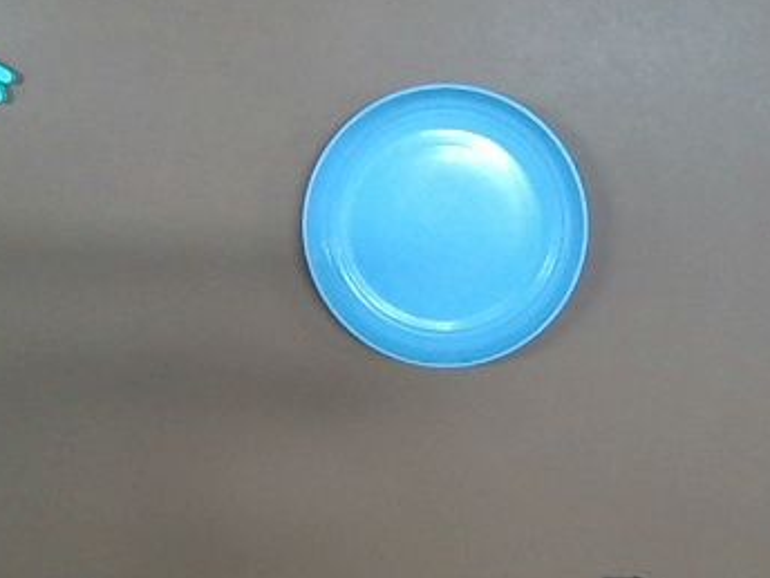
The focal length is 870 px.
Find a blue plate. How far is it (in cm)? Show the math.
Location: (442, 218)
Opposite edges: (345, 126), (545, 326)
Apparent span = sqrt((545 - 345)^2 + (326 - 126)^2) = 283 px
Actual span ≈ 19.6 cm
Depth = focal length * actual span / apparent span = 870 * 19.6 / 283 = 60.3 cm
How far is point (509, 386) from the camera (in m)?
0.639
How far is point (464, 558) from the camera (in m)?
0.665
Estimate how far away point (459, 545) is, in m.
0.663
